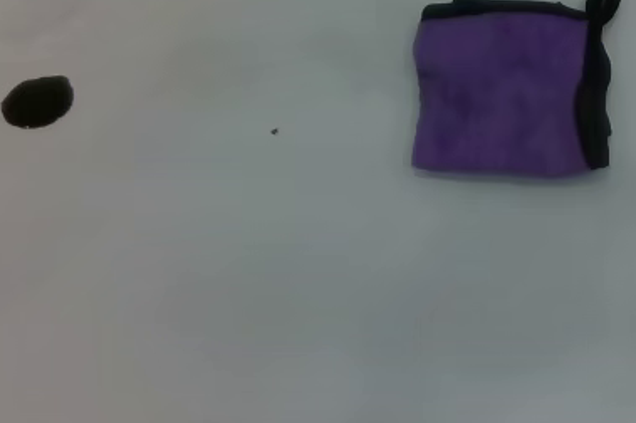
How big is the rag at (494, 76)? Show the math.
Physical span ~ 11.2 cm
Edge pixels: (416, 75), (609, 78)
Span in pixels = sqrt((609 - 416)**2 + (78 - 75)**2) = 193 px
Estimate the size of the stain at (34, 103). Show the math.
Physical span ~ 4.3 cm
Edge pixels: (2, 110), (73, 96)
Span in pixels = sqrt((73 - 2)**2 + (110 - 96)**2) = 72 px
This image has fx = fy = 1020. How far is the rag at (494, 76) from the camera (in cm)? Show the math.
Distance from the camera = focal length * physical span / span in pixels = 1020 * 11.2 / 193 = 59.2 cm
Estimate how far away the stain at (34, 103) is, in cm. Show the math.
Distance from the camera = focal length * physical span / span in pixels = 1020 * 4.3 / 72 = 60.9 cm
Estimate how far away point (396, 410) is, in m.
0.499
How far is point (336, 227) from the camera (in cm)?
55.7
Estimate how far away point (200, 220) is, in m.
0.568
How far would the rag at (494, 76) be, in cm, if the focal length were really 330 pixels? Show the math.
Distance from the camera = focal length * physical span / span in pixels = 330 * 11.2 / 193 = 19.2 cm
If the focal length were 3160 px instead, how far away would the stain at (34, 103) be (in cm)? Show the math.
Distance from the camera = focal length * physical span / span in pixels = 3160 * 4.3 / 72 = 188.7 cm
